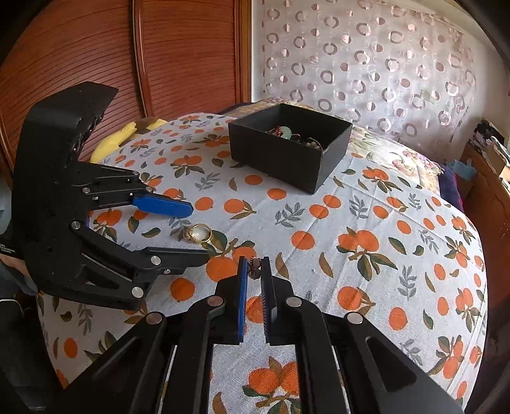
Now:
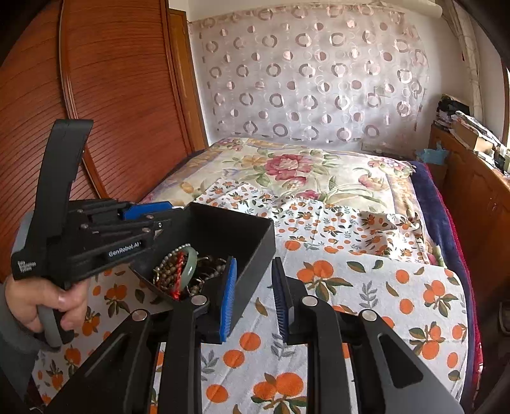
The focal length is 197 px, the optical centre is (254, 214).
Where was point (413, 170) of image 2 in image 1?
[441, 172]
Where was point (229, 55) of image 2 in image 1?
[289, 25]
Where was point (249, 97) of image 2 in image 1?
[301, 68]
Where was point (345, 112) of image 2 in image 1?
[390, 105]
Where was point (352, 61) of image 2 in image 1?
[406, 61]
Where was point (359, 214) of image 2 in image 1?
hidden
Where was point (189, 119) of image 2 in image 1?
[243, 71]
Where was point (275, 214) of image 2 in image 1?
hidden
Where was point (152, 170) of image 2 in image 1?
[201, 108]
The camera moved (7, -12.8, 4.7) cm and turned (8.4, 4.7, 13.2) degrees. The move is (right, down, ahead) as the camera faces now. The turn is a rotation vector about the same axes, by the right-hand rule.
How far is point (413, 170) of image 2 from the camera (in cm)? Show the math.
Match in image 1: (441, 172)
Lens distortion: too large to triangulate
Estimated depth: about 86.0 cm
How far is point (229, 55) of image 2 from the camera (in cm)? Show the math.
Match in image 1: (289, 25)
Lens distortion: too large to triangulate
Estimated depth: about 150.8 cm
